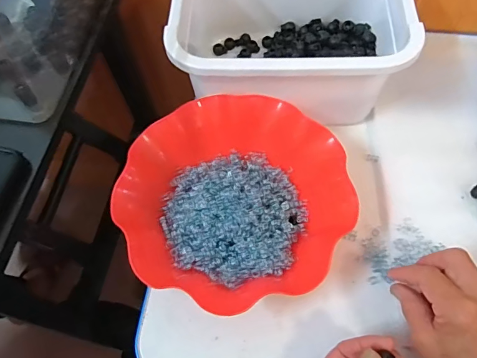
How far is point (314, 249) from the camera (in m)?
0.374
